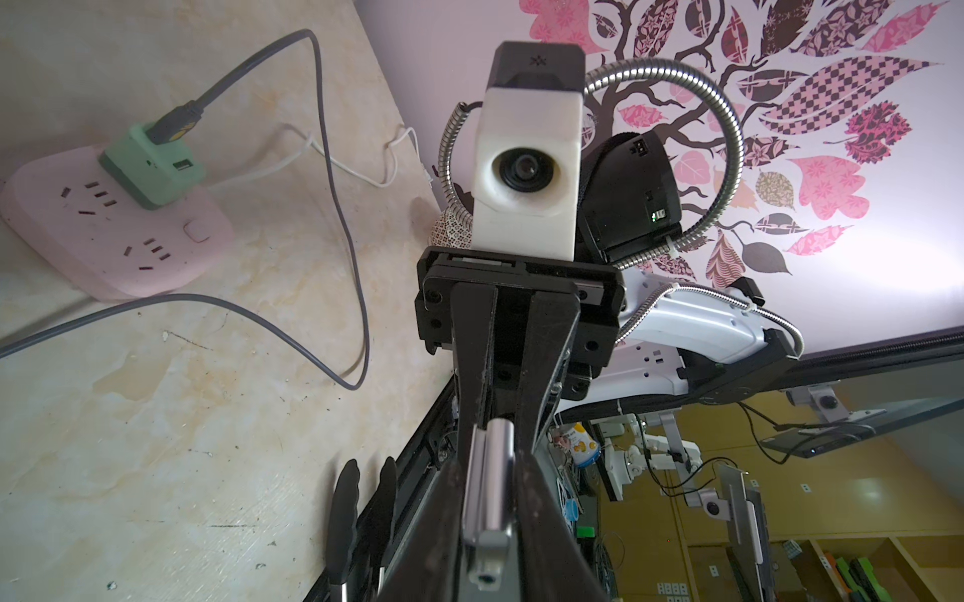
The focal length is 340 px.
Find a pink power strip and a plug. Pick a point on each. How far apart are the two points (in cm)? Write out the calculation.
Pink power strip: pixel (128, 252), depth ~ 22.5 cm
Plug: pixel (155, 170), depth ~ 22.0 cm
Gap in the image plane ~ 5.5 cm
Depth gap = 22.5 - 22.0 = 0.5 cm
Straight-line distance = sqrt(gap in the image plane**2 + depth gap**2) = sqrt(5.5**2 + 0.5**2) = 5.5 cm
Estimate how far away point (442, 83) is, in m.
0.718
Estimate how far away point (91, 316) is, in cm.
22.1
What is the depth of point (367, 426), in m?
0.394
